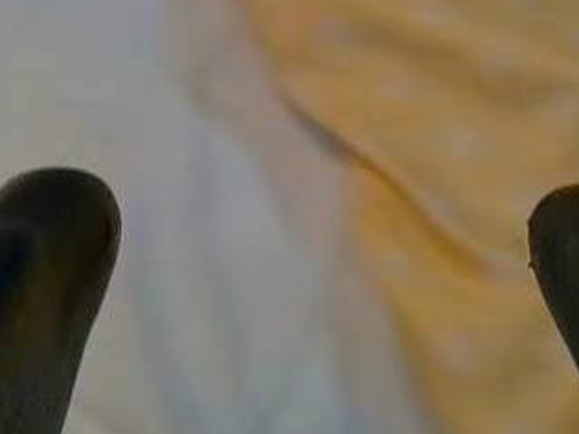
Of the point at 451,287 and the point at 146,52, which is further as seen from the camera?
the point at 146,52

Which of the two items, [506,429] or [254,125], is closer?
[506,429]

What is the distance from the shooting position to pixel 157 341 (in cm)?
23.4

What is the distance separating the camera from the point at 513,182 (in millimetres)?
222

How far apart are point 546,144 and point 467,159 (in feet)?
0.077

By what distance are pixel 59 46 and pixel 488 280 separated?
20.5 centimetres

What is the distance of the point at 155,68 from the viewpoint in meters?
0.297

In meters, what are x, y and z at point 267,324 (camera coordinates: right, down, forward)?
(-0.007, 0.033, 0.234)

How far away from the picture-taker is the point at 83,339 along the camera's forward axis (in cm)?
9.6

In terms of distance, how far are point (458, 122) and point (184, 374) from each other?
4.49 inches

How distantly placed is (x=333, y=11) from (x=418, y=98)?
0.147ft

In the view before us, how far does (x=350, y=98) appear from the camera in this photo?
0.245m

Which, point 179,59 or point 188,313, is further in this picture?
point 179,59

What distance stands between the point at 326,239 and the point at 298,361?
40 millimetres

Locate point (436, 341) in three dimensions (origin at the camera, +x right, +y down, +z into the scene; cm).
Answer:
(4.1, 3.4, 21.5)

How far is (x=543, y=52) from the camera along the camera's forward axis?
24.2cm

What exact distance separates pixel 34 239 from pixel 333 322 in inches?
6.40

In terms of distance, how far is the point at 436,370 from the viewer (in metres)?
0.215

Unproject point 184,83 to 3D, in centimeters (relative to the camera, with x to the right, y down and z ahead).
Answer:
(-4.1, -5.3, 29.0)

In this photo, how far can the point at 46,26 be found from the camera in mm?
323

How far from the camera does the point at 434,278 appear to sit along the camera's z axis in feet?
0.720
